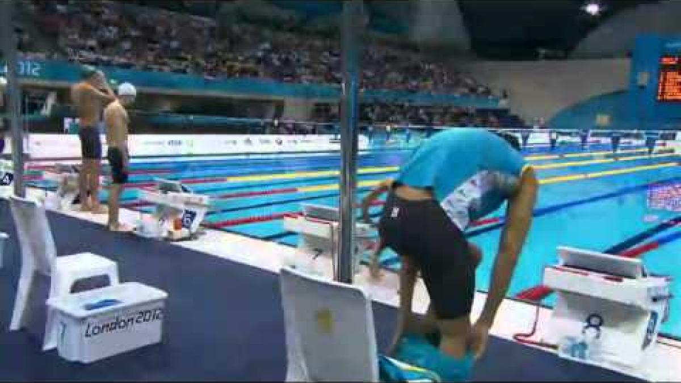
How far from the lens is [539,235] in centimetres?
562

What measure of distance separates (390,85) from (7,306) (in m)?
8.06

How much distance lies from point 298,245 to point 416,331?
2093 millimetres

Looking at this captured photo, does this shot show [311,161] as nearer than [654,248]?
No

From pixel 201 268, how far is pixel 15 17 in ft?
7.90

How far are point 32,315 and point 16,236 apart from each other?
5.73 feet

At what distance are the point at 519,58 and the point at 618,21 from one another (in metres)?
5.46

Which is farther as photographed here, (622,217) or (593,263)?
(622,217)

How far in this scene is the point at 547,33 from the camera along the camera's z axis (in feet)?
67.9

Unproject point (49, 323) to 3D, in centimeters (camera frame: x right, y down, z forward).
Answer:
(-117, 53, 264)

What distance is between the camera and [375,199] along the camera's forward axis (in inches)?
106

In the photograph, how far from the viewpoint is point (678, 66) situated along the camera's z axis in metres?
10.6

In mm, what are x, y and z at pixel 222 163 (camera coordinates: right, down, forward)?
(-1879, -444, 10469)

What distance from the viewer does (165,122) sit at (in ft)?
36.6

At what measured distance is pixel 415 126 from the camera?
7.09 meters

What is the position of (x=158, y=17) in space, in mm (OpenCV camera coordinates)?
(-5093, -4863, 18312)

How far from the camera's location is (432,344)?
196 cm

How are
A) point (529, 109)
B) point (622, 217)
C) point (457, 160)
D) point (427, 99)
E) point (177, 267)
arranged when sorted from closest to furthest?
1. point (457, 160)
2. point (177, 267)
3. point (622, 217)
4. point (427, 99)
5. point (529, 109)

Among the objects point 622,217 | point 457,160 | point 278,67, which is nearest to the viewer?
point 457,160

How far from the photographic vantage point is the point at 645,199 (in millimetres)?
8305

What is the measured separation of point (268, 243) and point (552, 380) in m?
2.66

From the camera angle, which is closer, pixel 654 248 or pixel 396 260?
pixel 396 260

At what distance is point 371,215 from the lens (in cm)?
402
